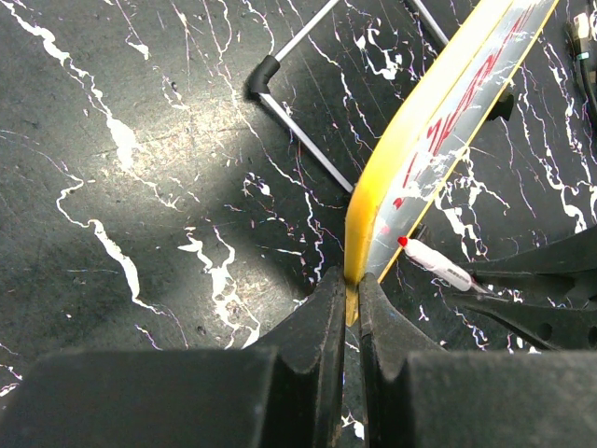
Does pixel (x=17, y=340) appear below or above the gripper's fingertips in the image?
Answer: below
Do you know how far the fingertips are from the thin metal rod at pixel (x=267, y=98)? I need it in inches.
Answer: 6.2
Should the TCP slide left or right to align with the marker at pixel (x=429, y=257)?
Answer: right
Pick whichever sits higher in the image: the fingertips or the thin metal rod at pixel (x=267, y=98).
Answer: the thin metal rod at pixel (x=267, y=98)
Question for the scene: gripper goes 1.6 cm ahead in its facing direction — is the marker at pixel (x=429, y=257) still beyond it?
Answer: yes
